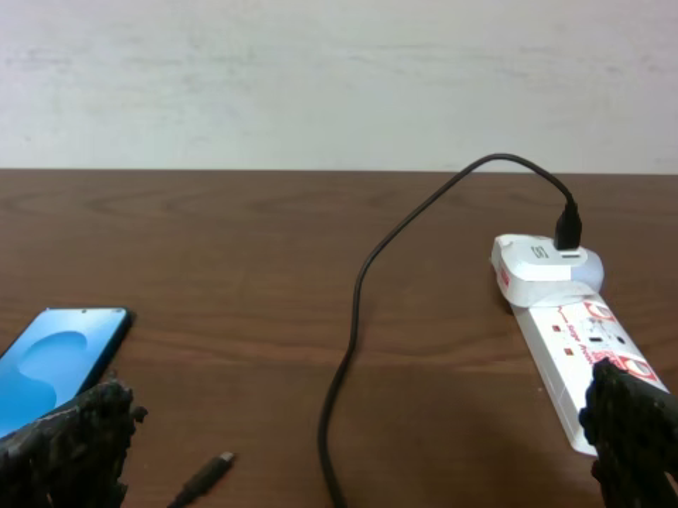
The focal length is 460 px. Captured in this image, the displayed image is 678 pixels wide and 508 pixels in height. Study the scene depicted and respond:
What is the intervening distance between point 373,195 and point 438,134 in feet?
0.383

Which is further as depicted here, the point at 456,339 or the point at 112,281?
the point at 112,281

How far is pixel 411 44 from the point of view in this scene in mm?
514

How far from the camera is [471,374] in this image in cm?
31.0

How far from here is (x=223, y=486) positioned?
24.8cm

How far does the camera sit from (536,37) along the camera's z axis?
50.0 centimetres

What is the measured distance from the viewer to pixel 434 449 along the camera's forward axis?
26.4 cm

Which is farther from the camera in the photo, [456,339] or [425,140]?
[425,140]

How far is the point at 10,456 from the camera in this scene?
68 mm

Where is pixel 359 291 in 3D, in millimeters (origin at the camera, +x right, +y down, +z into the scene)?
(17, 31, 382)

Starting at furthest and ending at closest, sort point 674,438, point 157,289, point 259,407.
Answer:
point 157,289 → point 259,407 → point 674,438

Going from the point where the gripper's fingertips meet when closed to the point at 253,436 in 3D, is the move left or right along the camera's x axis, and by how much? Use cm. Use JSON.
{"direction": "left", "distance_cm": 5.1}

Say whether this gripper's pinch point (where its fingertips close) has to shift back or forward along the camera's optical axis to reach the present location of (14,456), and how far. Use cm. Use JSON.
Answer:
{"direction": "back", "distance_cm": 2.7}

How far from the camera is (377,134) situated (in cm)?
57.3

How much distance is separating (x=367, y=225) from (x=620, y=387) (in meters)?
0.407

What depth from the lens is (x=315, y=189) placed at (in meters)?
0.558

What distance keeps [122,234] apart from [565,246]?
16.40 inches

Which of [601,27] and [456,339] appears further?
[601,27]

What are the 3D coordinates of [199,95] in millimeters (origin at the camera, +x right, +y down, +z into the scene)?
(-171, -195, 563)

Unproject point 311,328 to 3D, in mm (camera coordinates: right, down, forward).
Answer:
(-21, 57, 352)

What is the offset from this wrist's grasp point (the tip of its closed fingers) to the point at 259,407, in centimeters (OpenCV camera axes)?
(-5.1, 6.3, 19.6)

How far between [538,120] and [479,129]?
71mm

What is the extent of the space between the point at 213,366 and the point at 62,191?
39.1 centimetres

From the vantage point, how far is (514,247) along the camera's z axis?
332mm

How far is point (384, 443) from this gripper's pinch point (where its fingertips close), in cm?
19.0

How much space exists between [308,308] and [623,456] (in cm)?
29.9

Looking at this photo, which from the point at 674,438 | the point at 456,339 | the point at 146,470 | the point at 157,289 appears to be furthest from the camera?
the point at 157,289
